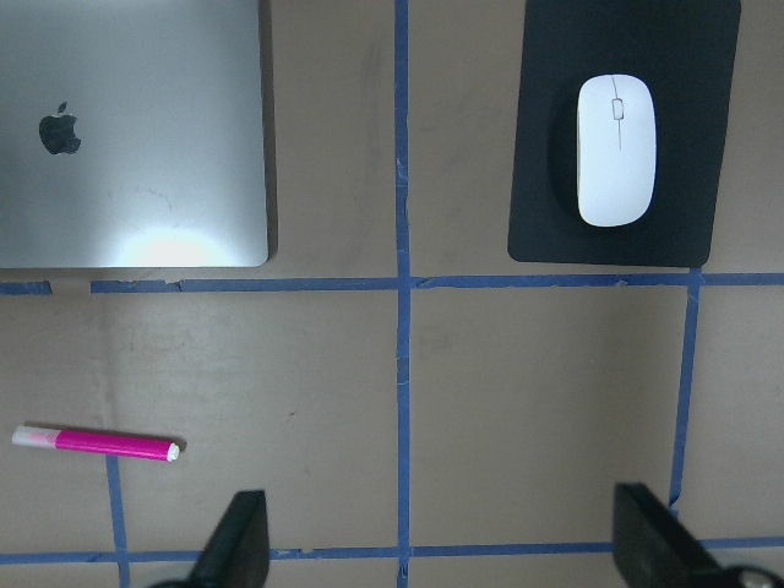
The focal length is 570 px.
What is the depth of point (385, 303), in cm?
46.1
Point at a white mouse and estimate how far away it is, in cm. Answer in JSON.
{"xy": [616, 119], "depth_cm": 41.5}
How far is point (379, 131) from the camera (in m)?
0.437
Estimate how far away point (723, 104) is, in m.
0.439
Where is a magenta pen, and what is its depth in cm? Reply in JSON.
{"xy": [104, 444], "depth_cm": 46.6}
